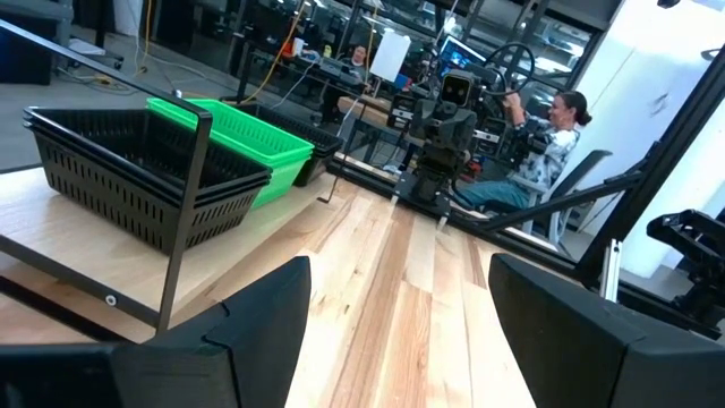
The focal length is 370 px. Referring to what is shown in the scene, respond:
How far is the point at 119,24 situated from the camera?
413.5cm

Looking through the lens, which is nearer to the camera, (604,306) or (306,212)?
(604,306)

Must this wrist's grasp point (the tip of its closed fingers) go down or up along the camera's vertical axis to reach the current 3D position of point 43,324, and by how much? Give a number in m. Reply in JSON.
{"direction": "down", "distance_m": 0.061}

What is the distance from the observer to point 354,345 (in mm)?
343

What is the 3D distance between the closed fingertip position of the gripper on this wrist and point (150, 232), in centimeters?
24.4

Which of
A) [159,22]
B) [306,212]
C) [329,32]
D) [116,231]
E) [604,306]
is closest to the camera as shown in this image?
[604,306]

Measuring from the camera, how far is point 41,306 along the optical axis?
25.9cm

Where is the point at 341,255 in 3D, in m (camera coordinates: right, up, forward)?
(-0.032, -0.063, 0.485)

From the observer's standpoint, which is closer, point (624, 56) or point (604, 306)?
point (604, 306)

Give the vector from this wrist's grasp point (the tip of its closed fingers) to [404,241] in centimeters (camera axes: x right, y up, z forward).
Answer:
(5.4, -3.7, 49.5)

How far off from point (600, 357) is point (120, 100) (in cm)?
405.3

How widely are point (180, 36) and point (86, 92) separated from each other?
1368mm

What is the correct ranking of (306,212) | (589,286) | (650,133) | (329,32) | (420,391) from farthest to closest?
(650,133), (329,32), (589,286), (306,212), (420,391)

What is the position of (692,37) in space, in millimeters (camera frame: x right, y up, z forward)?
(2609, 1357, 2905)

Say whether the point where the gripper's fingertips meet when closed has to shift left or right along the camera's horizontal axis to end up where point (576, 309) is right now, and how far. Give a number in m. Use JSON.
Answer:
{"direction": "right", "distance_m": 0.029}

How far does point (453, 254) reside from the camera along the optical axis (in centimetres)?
63.1

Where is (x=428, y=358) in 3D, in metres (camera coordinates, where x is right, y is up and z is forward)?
(0.063, -0.151, 0.366)

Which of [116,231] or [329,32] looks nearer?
[116,231]

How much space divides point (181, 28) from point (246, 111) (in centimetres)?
438.7

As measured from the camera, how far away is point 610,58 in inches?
122.22

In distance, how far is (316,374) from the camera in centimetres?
29.8

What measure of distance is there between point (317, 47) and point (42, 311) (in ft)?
9.634

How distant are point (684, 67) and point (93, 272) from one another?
13.291 ft

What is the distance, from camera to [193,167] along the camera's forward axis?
0.662 ft

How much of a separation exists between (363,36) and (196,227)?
9.422 feet

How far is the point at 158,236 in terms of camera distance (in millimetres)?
277

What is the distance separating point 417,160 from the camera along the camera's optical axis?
0.741 metres
